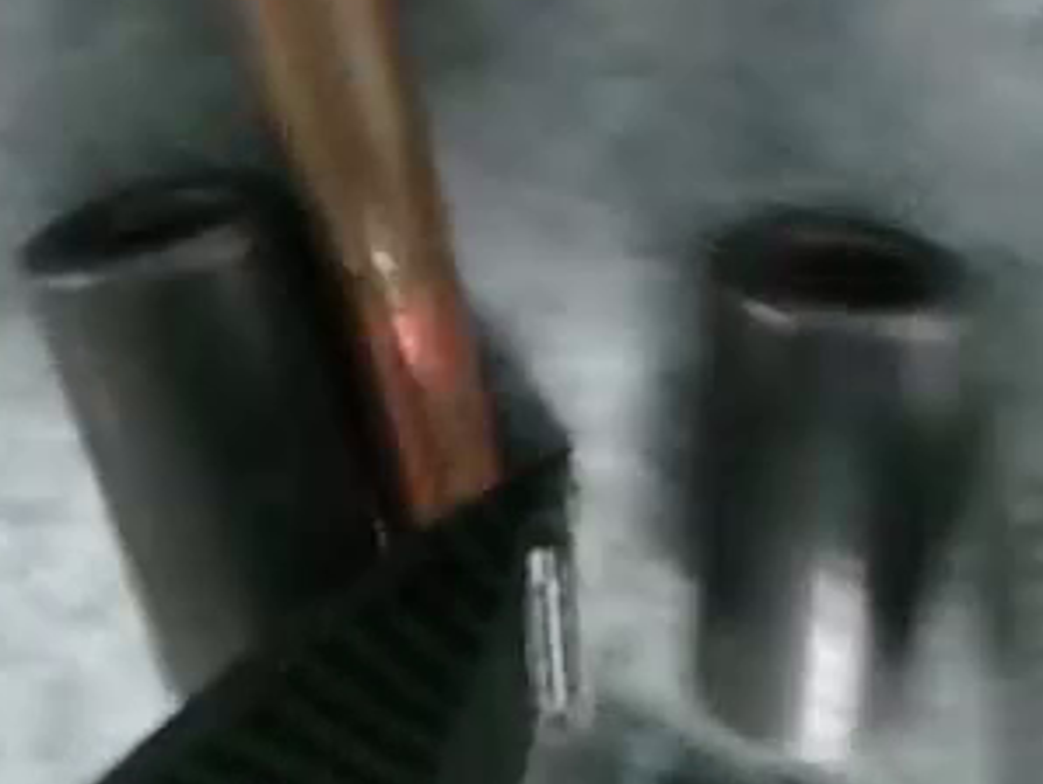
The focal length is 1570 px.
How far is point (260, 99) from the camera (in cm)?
11.0
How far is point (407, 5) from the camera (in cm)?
10.8
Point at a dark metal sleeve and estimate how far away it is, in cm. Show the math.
Location: (176, 288)
Endpoints: (140, 187), (293, 616)
Size in pixels = √((293 − 140)² + (616 − 187)²) = 455 px
True size ≈ 3.2 cm
Depth = focal length × true size ÷ size in pixels = 1570 × 3.2 ÷ 455 = 11.0 cm
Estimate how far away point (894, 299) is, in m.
0.105
